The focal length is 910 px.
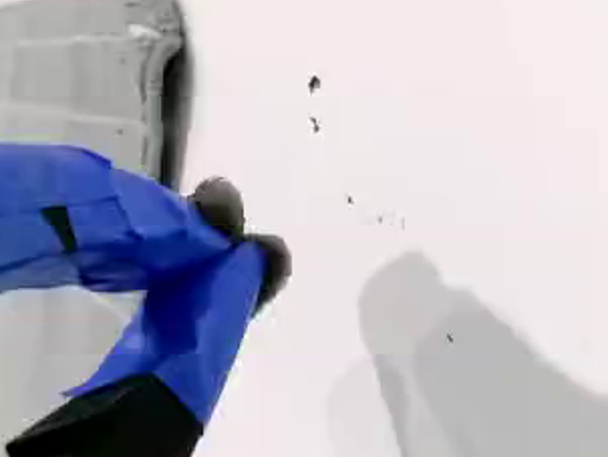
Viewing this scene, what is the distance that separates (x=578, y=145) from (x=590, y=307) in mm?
22

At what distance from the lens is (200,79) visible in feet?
0.739

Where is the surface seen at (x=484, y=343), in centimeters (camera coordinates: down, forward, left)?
(1.7, 13.7, -2.7)

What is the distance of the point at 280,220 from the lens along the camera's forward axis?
0.617ft

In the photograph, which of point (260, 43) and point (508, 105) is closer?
point (508, 105)

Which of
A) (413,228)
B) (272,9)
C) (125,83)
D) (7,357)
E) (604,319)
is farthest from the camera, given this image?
(7,357)

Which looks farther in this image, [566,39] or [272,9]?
[272,9]

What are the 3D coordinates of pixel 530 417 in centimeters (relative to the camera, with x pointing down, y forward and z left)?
(2.6, 12.9, -3.1)

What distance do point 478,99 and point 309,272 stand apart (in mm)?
53

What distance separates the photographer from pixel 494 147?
0.454 ft

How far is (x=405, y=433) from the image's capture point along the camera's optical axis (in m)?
0.150

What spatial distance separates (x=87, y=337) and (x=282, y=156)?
11.0 cm

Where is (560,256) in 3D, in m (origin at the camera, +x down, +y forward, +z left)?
(0.004, 0.126, -0.036)

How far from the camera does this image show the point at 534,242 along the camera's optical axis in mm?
130

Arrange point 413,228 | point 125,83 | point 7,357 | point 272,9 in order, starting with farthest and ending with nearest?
point 7,357 → point 125,83 → point 272,9 → point 413,228

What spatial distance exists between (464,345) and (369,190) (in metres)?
0.036

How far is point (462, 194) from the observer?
143 millimetres

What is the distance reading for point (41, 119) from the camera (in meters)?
0.333

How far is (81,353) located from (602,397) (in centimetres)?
18.8

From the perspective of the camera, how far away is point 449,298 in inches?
5.66

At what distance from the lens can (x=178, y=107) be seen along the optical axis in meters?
0.236

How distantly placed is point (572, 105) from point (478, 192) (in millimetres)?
21

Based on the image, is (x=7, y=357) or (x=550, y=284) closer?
(x=550, y=284)
